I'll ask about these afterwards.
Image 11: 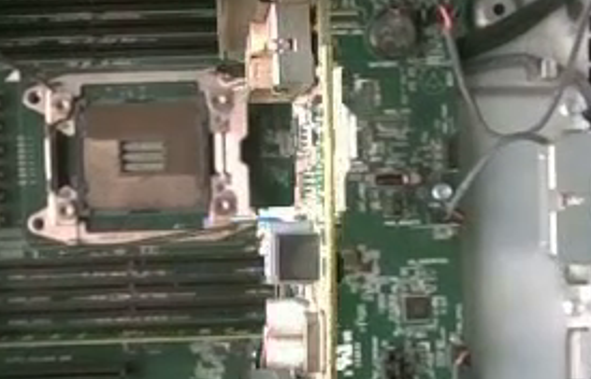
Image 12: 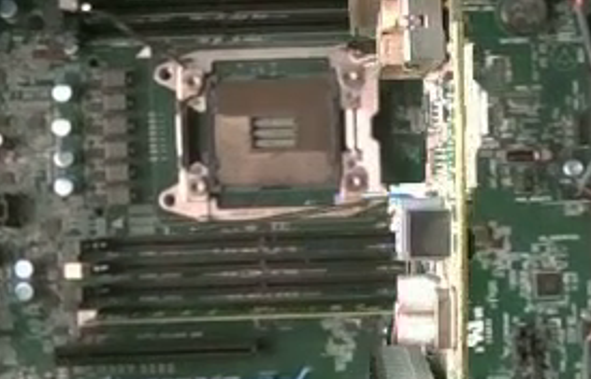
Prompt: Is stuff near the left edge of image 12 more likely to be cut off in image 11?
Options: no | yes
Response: yes

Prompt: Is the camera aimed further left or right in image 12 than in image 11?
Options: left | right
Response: left

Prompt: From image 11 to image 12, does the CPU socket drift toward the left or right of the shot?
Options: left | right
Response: right

